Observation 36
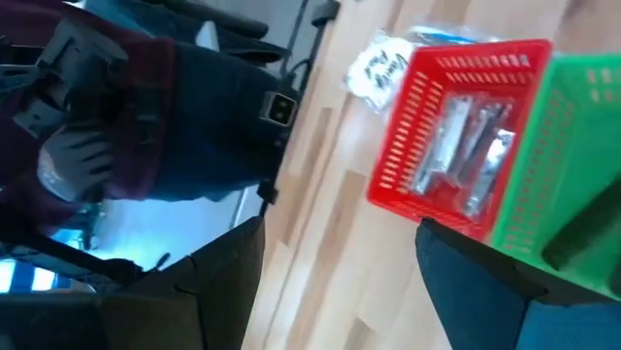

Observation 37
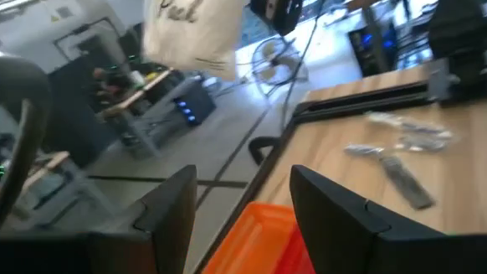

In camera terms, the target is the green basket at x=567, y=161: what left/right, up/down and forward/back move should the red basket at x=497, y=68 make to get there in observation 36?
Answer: right 1.6 inches / down 3.1 inches / back 0.9 inches
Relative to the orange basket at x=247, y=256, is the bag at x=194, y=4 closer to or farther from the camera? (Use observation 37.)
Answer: closer
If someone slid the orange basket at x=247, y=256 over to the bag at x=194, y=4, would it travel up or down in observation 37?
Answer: up
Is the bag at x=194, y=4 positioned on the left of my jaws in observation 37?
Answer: yes
